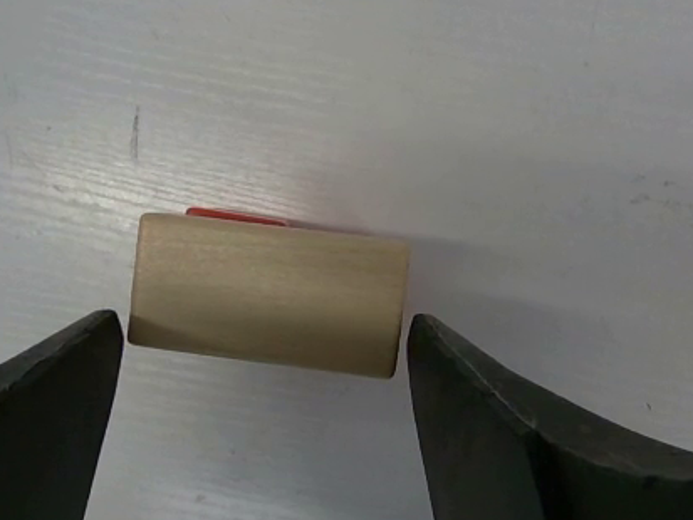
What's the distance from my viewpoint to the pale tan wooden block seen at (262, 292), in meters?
~0.140 m
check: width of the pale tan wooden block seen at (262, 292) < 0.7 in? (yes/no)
no
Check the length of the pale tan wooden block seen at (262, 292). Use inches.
~2.3 in
